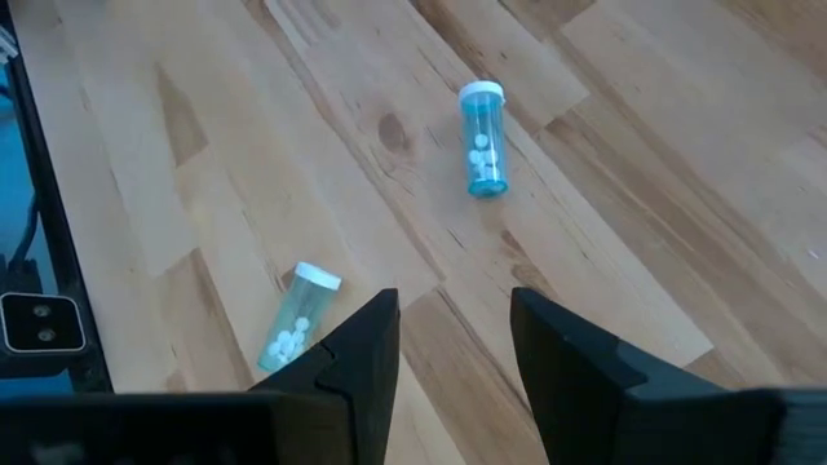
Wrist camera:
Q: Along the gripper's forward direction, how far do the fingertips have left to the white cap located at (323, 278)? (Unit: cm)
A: 11.4
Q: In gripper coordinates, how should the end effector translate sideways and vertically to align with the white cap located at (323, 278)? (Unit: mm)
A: left by 66 and down by 50
